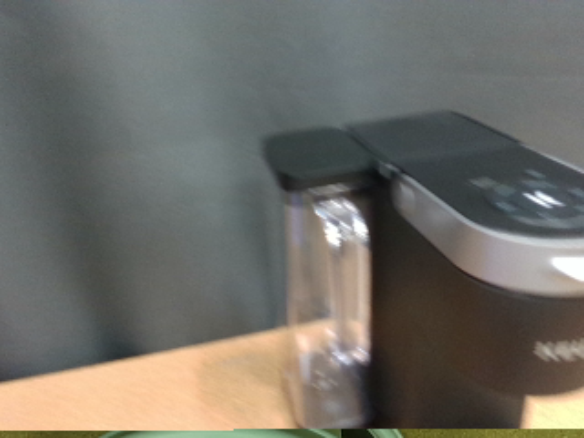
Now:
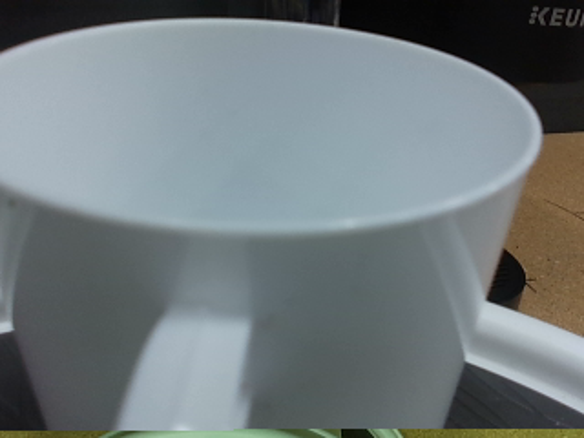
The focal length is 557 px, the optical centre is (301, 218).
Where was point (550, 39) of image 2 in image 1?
[565, 368]
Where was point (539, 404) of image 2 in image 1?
out of view
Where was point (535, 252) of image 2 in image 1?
out of view
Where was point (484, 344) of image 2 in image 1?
out of view
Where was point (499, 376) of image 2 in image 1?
out of view
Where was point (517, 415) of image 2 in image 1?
out of view
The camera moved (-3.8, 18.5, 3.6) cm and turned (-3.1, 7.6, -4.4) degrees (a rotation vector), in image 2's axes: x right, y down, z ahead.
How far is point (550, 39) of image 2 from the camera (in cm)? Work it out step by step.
Match in image 1: (565, 368)
Lens distortion: small
Corrected for the turn = (565, 368) rotated by (3.1, -7.6, 4.4) degrees = (466, 345)
Disparity in y = 345 − 39 = 306 px
Pixels from centre = 345 − 218 = 127 px
Depth = (focal length × move down − pixels from centre × move ahead) ÷ disparity = (557 × 18.5 − 127 × 3.6) ÷ 306 = (10304.5 − 457.2) ÷ 306 = 9847.3 ÷ 306 = 32.2 cm
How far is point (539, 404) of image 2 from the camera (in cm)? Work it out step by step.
Match in image 1: out of view, so can't triangulate
Depth by eye ≈ 13.6 cm
